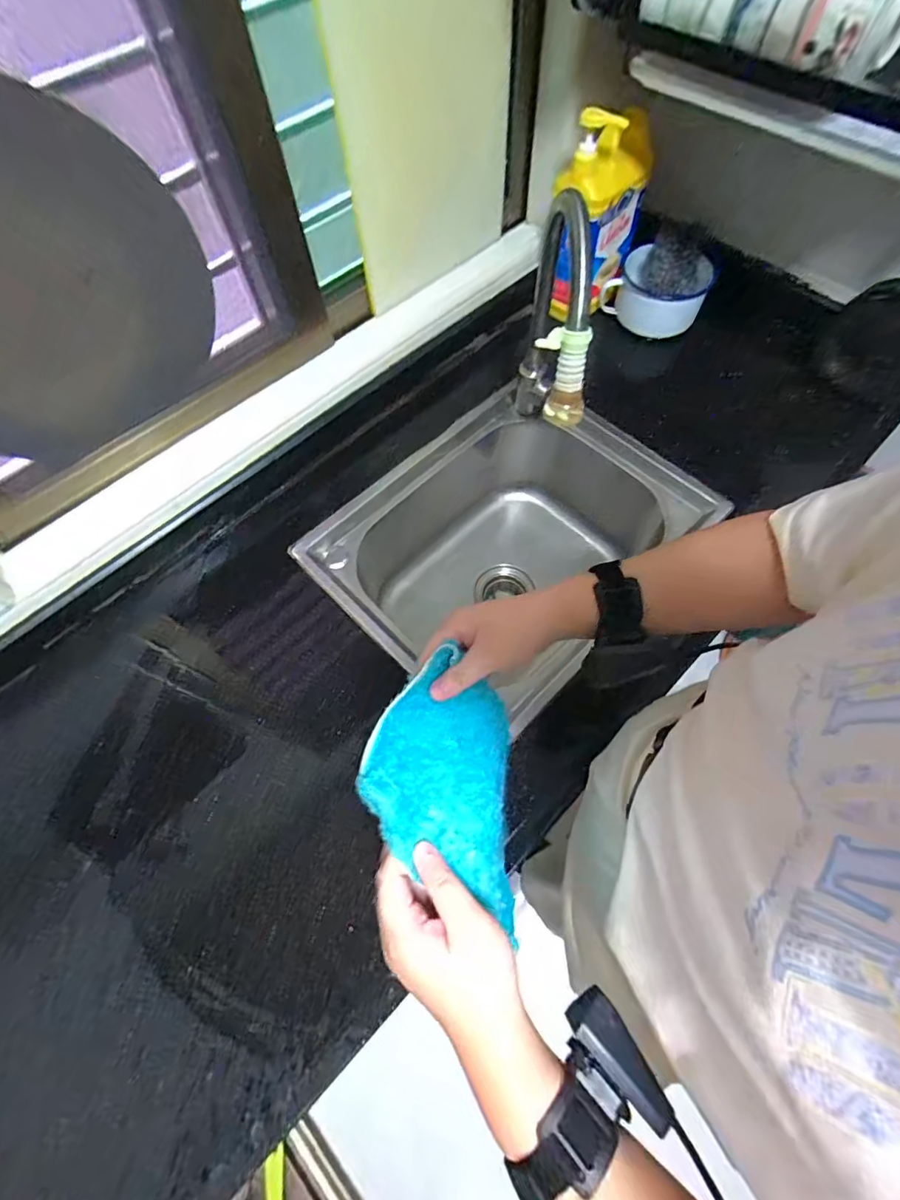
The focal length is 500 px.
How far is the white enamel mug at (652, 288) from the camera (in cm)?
90.2
